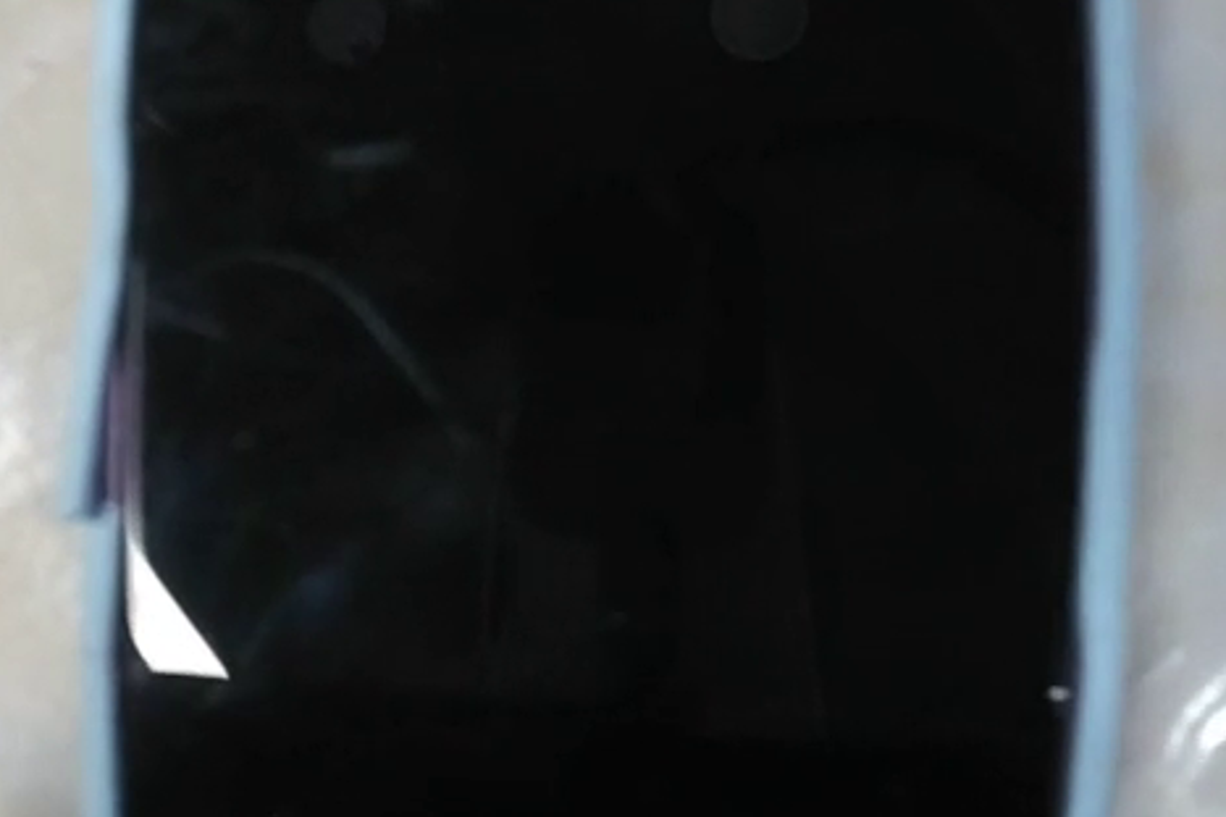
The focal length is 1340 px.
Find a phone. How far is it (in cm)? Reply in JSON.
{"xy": [602, 466], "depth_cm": 9.3}
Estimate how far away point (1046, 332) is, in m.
0.091
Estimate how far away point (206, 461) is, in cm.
9.7
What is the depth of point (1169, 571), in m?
0.098
